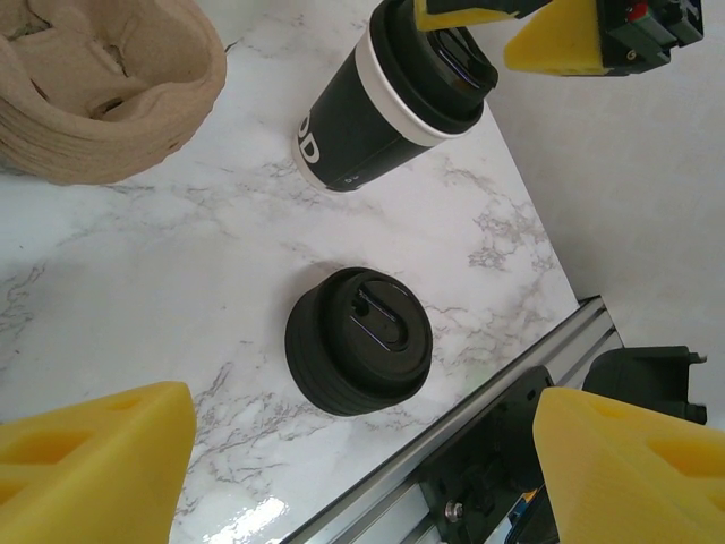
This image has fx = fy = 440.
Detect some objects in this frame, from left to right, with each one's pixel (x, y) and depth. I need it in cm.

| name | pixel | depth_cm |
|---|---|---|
| brown cardboard cup carrier | [92, 91] | 20.8 |
| black plastic cup lid | [360, 341] | 24.8 |
| black paper coffee cup | [402, 92] | 24.1 |
| black plastic cup lid | [443, 77] | 23.8 |

